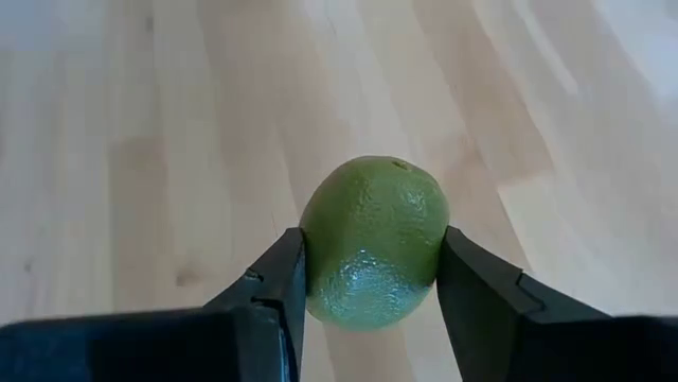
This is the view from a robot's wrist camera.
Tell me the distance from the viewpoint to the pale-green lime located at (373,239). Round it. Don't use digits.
nine centimetres
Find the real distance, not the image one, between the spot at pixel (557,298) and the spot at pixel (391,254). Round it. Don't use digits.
four centimetres
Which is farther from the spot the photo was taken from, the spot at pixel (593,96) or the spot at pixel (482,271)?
the spot at pixel (593,96)
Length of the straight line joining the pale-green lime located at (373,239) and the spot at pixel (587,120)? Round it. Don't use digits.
twenty-five centimetres
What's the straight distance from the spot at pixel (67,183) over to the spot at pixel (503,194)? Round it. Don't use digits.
thirty-four centimetres
